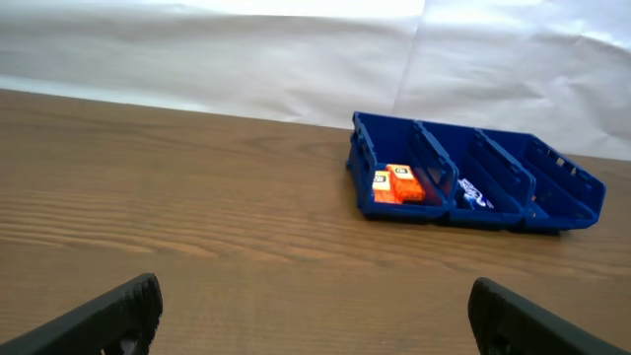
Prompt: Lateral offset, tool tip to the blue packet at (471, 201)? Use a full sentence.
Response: Compared with the fingertips, the blue packet at (471, 201) sits off to the side by 19 cm right.

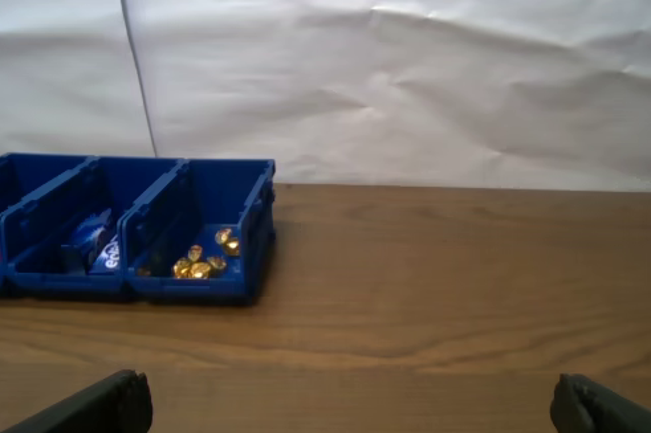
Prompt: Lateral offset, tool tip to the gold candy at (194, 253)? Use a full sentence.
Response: Compared with the fingertips, the gold candy at (194, 253) sits off to the side by 16 cm left.

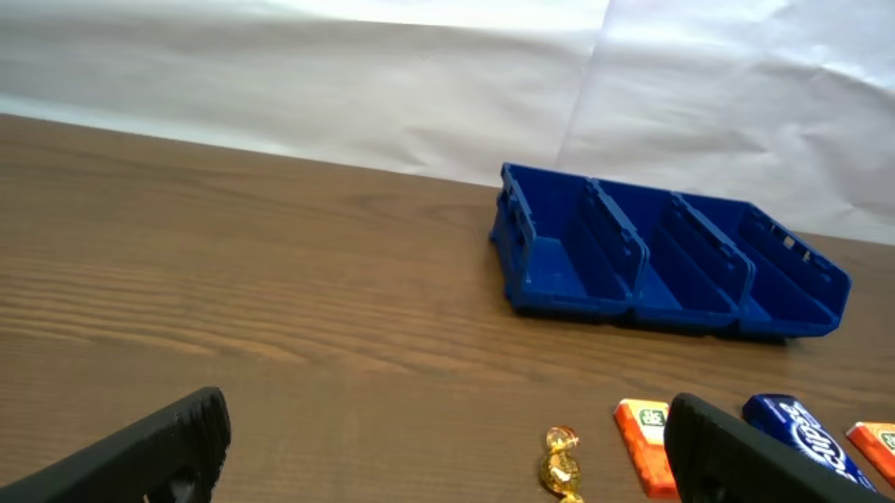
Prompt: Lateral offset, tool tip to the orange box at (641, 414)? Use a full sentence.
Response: Compared with the fingertips, the orange box at (641, 414) sits off to the side by 13 cm right.

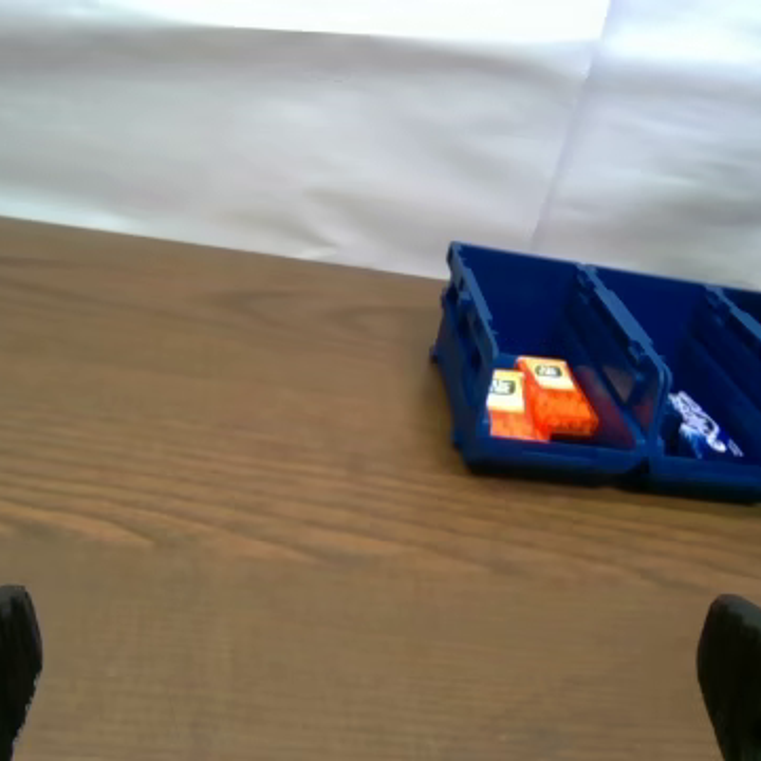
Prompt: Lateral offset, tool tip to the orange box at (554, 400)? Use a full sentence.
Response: Compared with the fingertips, the orange box at (554, 400) sits off to the side by 10 cm right.

